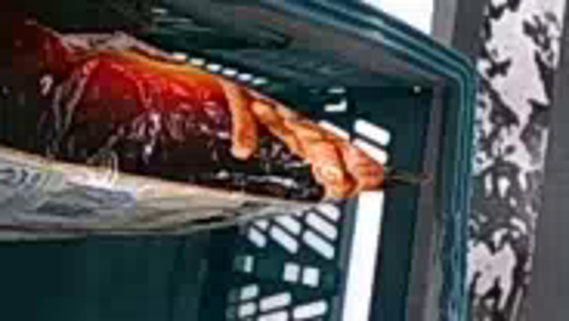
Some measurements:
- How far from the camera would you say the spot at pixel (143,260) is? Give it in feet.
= 1
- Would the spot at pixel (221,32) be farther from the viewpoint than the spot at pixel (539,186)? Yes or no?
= no
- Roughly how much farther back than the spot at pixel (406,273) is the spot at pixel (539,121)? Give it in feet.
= 6
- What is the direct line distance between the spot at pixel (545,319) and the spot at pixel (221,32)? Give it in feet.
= 7
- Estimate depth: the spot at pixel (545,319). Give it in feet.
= 7
